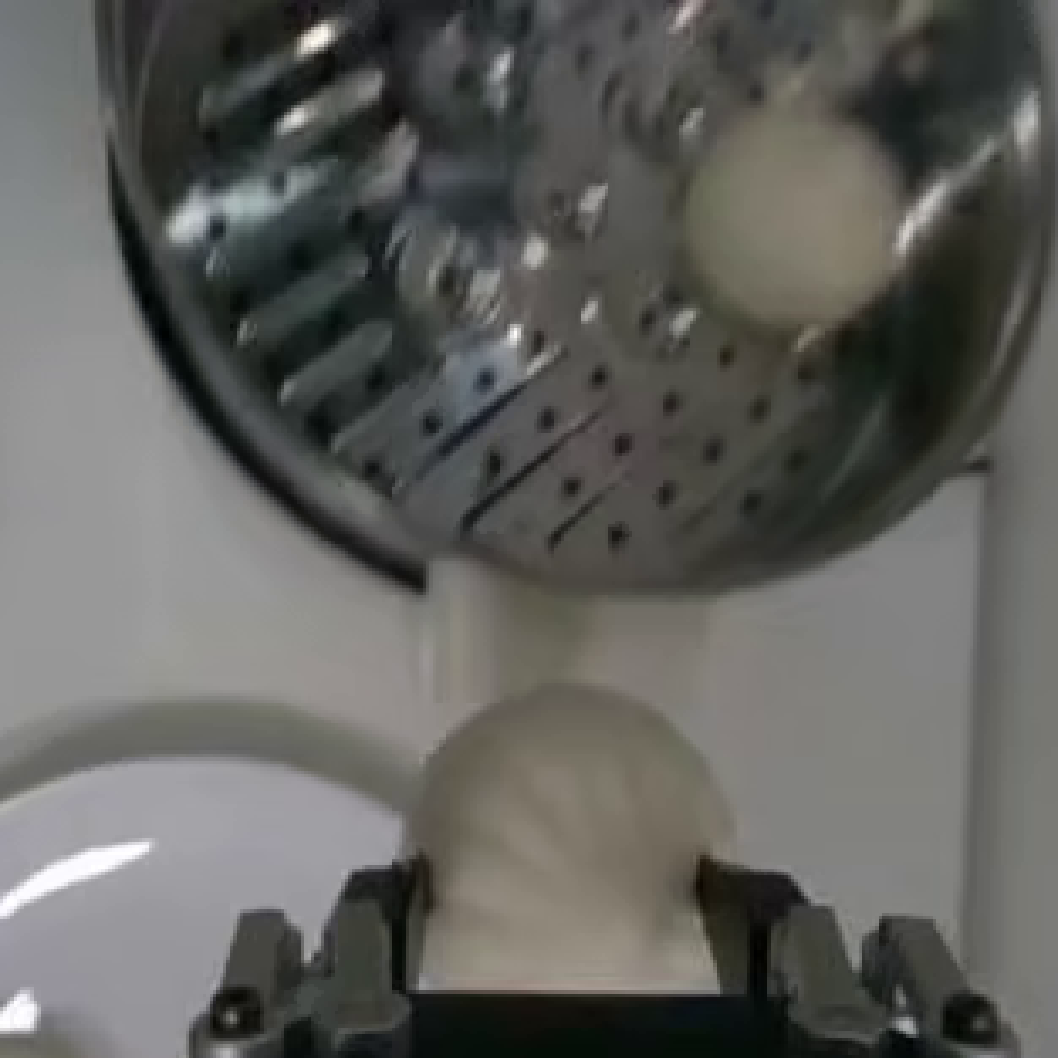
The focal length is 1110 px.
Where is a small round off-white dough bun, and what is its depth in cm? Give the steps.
Position in the image: (796, 190)
Edges: (774, 325), (810, 108)
Size in pixels = sqrt((810 - 774)**2 + (325 - 108)**2) = 220 px
Real size ~ 7.6 cm
Depth = focal length * real size / size in pixels = 1110 * 7.6 / 220 = 38.3 cm
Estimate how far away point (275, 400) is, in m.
0.356
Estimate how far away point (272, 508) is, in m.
0.494
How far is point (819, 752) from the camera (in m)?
0.559
